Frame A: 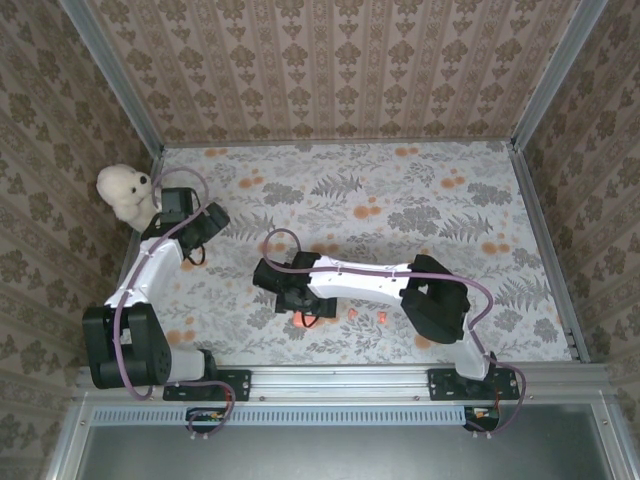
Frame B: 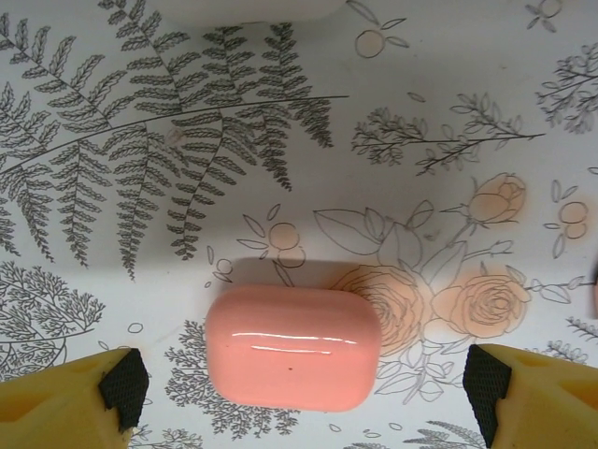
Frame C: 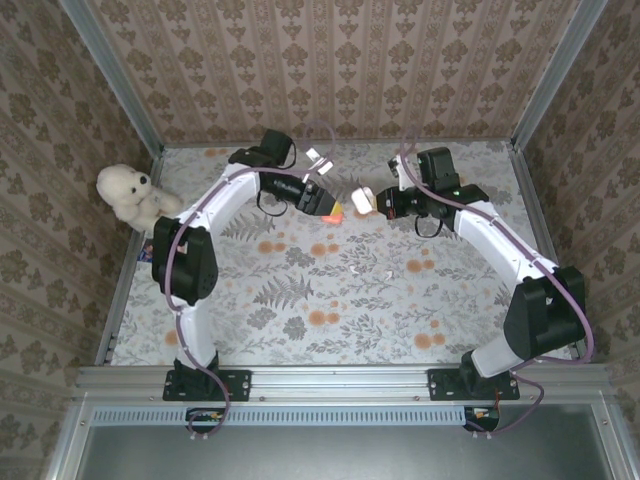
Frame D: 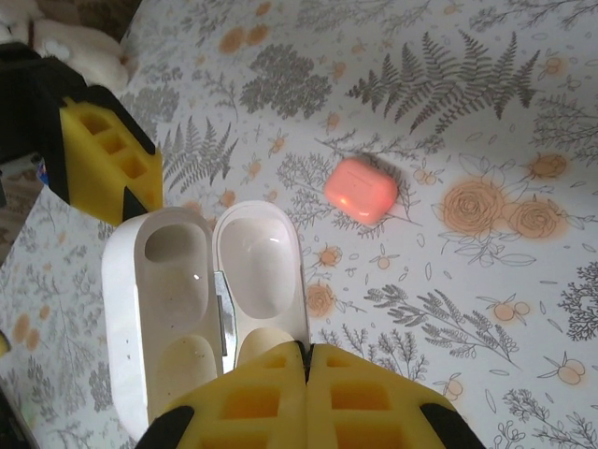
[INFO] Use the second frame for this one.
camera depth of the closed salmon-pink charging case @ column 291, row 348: 0.116 meters
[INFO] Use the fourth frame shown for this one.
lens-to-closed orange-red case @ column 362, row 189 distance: 0.293 meters
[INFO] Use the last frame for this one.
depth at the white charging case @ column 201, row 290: 0.091 meters
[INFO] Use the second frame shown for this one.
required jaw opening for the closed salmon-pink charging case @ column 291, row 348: 0.057 meters
